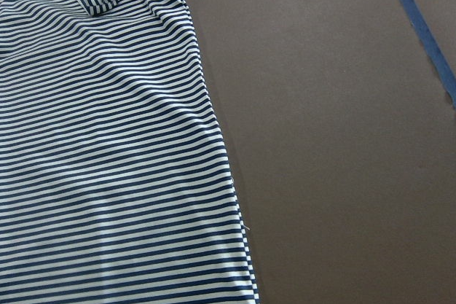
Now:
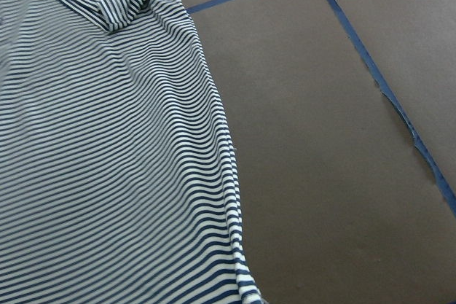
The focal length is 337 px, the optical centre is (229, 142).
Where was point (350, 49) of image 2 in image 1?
[412, 44]
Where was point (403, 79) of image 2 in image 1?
out of view
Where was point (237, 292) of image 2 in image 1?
out of view
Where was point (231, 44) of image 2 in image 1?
[246, 35]
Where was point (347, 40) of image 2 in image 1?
[409, 30]
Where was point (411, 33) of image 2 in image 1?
out of view
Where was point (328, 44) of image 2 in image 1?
[380, 36]
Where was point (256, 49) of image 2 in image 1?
[278, 42]
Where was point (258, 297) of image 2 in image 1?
out of view
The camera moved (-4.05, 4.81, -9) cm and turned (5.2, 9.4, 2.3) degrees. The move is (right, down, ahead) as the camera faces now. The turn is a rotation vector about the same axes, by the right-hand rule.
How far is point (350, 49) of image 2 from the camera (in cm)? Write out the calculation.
Same point in image 1: (412, 44)
Lens distortion: small
Corrected for the turn = (412, 44) rotated by (-5.2, -9.4, -2.3) degrees = (340, 76)
Disparity in y = 76 - 49 = 27 px
Pixels from centre = 76 - 142 = -66 px
Depth = (focal length · move down - pixels from centre · move ahead) / disparity = (337 · 4.81 - (-66) · (-9)) / 27 = (1620.97 - 594) / 27 = 1026.97 / 27 = 38.0 cm
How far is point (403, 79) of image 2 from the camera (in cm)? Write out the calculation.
Same point in image 1: out of view, so can't triangulate
Depth by eye ≈ 36.4 cm
